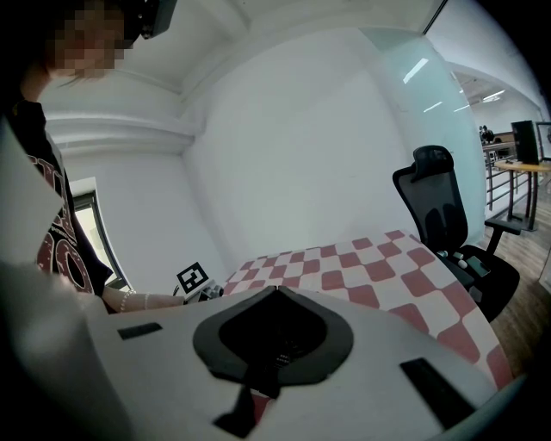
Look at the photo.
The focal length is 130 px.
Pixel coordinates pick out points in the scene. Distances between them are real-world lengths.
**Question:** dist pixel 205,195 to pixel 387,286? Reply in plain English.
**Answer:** The distance is about 65.2 inches.

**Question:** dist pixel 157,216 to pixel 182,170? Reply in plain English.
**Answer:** The distance is about 26.5 inches.

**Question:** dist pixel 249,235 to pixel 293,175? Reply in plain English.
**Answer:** The distance is about 29.4 inches.

